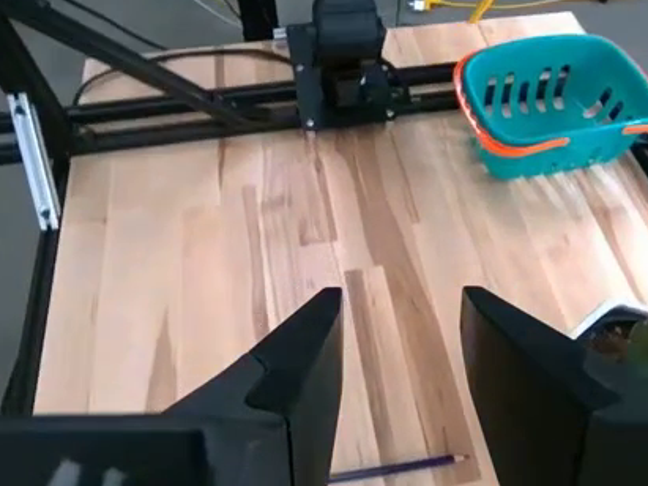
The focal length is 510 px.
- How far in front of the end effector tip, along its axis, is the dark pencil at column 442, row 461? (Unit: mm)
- 264 mm or so.
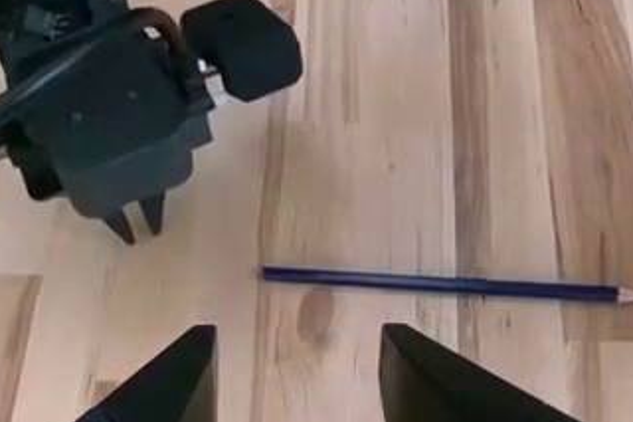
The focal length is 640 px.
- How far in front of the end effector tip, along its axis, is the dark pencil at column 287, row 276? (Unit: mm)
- 199 mm or so.
